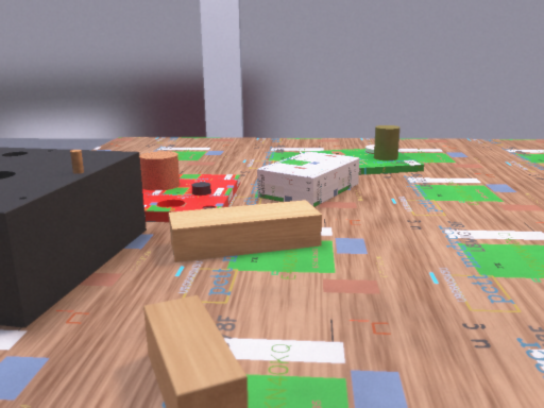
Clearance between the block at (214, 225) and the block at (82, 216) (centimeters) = 3.4 cm
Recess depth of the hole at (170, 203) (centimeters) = 0.8 cm
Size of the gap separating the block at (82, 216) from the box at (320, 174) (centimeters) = 14.1 cm
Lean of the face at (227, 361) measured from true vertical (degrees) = 90 degrees
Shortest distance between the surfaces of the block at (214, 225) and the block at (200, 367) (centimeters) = 11.5 cm
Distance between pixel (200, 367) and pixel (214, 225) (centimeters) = 18.4 cm
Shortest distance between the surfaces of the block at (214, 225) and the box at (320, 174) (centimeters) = 6.2 cm
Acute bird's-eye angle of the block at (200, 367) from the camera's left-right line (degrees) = 67 degrees
